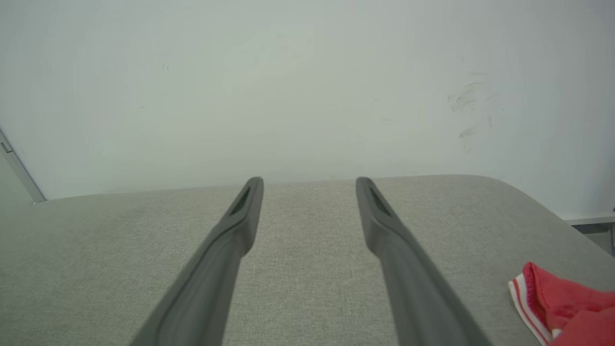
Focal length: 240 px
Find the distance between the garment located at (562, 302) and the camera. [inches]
7.3 inches
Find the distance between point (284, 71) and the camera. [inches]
22.5 inches
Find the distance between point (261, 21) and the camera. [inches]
20.8 inches
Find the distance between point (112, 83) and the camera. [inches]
24.1 inches
